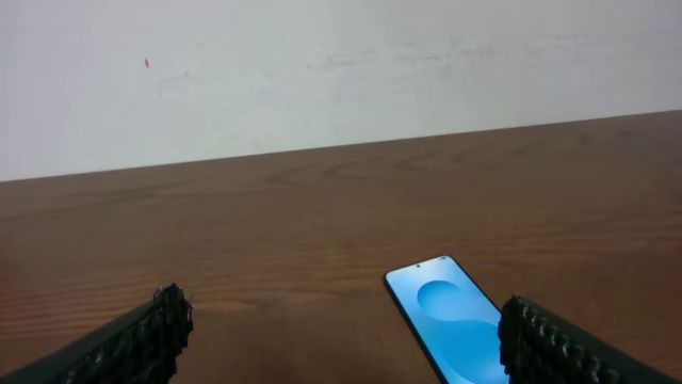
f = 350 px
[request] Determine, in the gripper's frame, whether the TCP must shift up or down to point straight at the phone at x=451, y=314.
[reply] down
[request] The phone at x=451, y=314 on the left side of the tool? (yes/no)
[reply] no
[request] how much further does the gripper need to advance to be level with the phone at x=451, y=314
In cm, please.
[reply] 14.4cm
